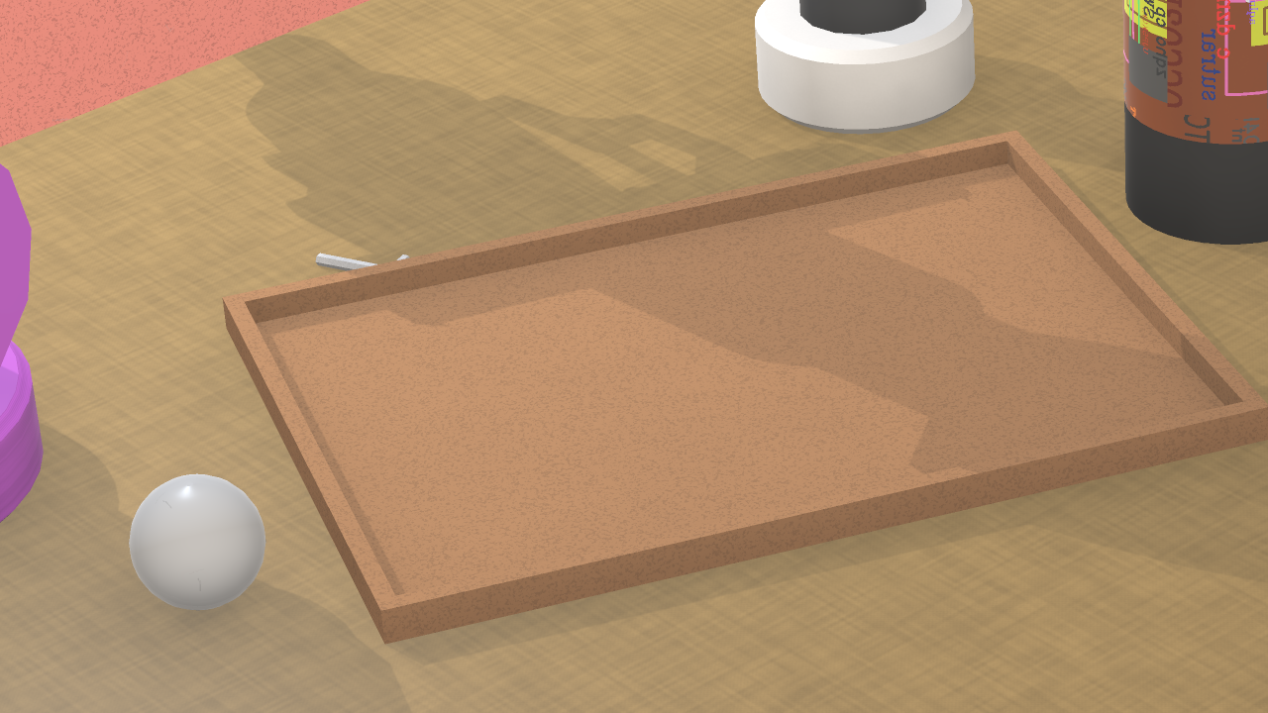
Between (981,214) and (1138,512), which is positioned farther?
(981,214)

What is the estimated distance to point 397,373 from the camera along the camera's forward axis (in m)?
1.487

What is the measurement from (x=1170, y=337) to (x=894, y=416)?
0.102 m

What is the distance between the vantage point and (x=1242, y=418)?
4.626 ft

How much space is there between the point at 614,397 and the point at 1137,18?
0.231 metres

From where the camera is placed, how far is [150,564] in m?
1.351

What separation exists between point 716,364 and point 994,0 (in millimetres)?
303

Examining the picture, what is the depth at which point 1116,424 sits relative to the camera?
1.426 metres

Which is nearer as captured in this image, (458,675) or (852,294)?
(458,675)

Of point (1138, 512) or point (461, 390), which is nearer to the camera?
point (1138, 512)

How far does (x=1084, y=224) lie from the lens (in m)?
1.527

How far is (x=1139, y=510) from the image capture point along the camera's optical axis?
138.5cm

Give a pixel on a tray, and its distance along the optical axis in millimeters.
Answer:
(725,381), 1467 millimeters

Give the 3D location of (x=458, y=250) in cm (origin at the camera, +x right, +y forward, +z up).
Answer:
(-6.3, 154.2, 3.8)

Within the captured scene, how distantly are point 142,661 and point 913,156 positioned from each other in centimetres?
38.3

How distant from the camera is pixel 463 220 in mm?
1588

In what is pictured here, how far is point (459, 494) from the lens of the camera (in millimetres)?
1416

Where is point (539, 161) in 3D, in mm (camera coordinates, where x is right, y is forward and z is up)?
(-35, 1624, 73)
